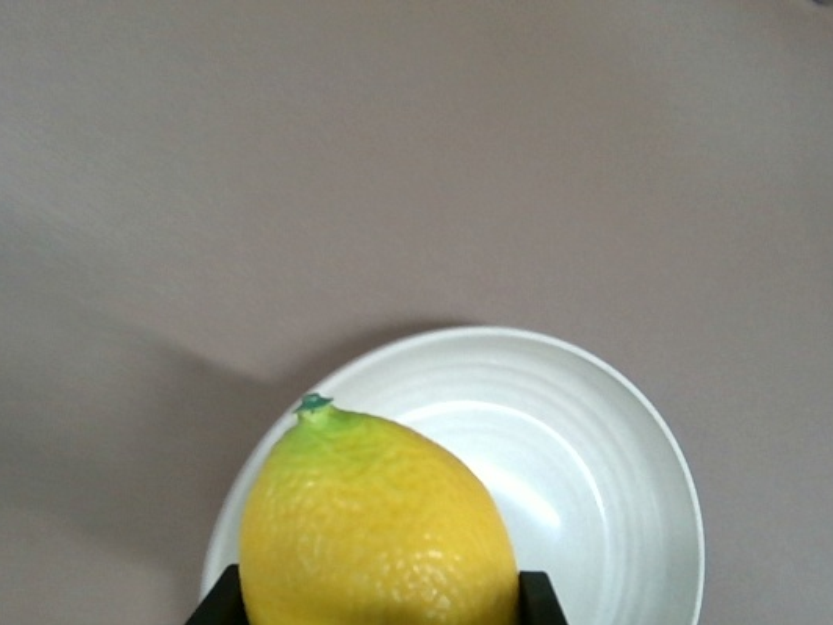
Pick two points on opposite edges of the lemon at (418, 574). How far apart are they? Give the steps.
Physical span ≈ 6.1 cm
Opposite edges: (240, 574), (517, 574)
Span in pixels = 517 - 240 = 277 px
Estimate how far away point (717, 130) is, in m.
0.304
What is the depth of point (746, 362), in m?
0.314
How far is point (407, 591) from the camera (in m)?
0.119
